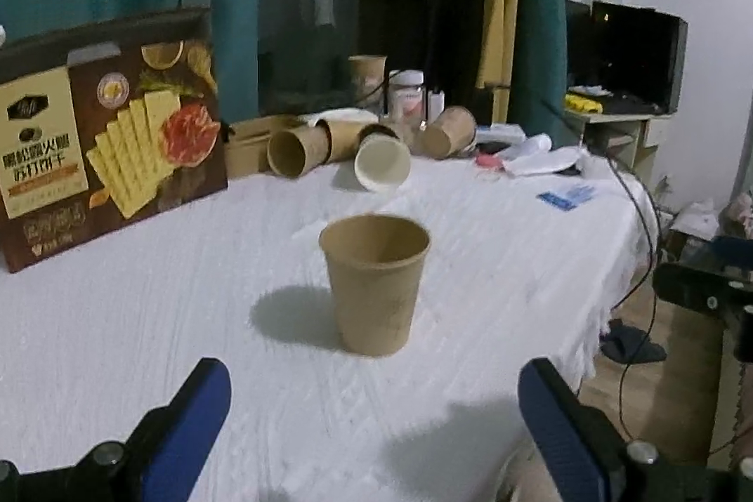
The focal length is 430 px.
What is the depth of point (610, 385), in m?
1.180
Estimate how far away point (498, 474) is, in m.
0.227
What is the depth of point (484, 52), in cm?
106.9
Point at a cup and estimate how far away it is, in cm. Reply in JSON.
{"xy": [376, 292], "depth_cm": 26.9}
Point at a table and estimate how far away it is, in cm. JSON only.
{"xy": [97, 331], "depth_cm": 31.4}
